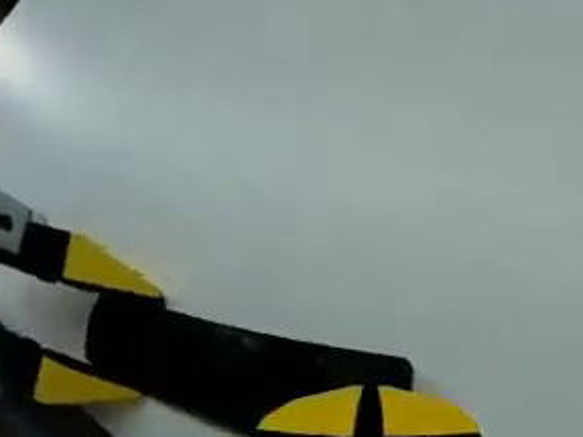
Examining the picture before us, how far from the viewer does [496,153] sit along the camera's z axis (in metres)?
0.153

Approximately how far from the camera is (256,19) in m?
0.251

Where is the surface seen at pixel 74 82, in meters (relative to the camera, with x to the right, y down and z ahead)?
(-0.196, -0.113, 0.331)

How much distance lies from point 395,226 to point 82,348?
17.3cm

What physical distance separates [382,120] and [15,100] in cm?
41.5

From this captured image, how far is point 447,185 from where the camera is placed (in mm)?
158

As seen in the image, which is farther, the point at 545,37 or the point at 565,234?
the point at 545,37

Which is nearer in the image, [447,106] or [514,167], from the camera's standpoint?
[514,167]

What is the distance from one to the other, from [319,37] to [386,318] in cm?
15.4

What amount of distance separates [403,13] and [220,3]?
0.143 meters

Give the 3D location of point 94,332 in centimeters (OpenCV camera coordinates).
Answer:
(-9.5, 5.5, 18.5)

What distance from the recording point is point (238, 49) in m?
0.245

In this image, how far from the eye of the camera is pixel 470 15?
184mm

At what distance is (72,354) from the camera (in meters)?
0.206

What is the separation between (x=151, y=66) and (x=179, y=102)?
0.060m

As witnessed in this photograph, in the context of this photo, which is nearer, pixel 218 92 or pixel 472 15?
pixel 472 15

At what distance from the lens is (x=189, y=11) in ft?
0.960

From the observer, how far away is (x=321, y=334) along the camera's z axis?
0.518ft

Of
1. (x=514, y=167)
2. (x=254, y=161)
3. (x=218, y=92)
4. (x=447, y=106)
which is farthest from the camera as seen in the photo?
(x=218, y=92)

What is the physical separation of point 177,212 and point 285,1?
147 millimetres

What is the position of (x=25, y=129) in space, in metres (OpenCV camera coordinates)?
(-0.255, -0.076, 0.342)

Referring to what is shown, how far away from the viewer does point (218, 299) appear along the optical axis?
18.3 centimetres

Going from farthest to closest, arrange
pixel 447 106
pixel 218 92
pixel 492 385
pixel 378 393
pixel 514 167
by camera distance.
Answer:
pixel 218 92 > pixel 447 106 > pixel 514 167 > pixel 492 385 > pixel 378 393
